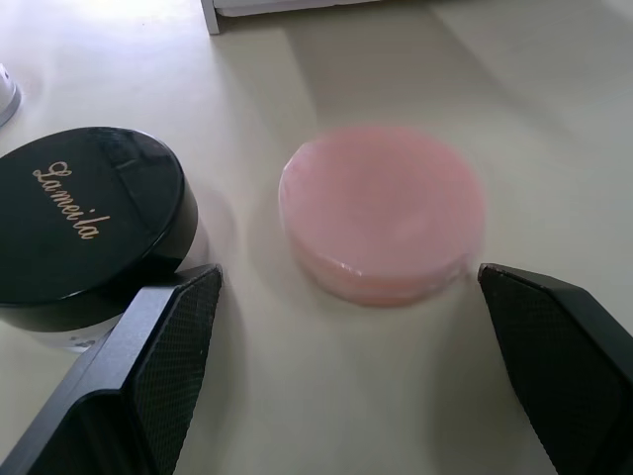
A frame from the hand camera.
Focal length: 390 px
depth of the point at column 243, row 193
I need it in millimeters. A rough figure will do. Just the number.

122

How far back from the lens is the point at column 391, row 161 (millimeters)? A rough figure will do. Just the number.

112

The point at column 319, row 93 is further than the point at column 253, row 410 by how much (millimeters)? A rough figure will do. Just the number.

68

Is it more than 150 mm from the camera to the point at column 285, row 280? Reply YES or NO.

NO.

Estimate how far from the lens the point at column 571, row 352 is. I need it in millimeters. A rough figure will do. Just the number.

66

